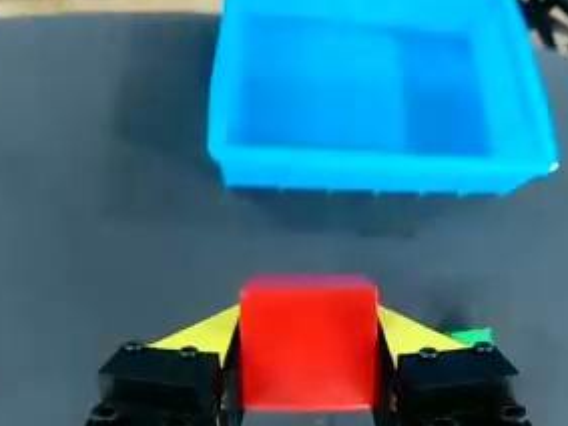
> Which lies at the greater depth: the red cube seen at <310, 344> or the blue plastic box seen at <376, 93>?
the blue plastic box
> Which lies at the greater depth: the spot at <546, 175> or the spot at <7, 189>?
the spot at <546, 175>
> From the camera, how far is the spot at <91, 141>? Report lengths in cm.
29.5 centimetres
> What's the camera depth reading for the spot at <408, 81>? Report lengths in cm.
32.8 centimetres
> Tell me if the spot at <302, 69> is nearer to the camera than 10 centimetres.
no
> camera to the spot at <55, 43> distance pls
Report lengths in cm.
31.2 centimetres
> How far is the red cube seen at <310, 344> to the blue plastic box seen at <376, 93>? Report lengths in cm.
26.3 centimetres
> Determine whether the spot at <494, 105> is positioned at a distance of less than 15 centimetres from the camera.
no
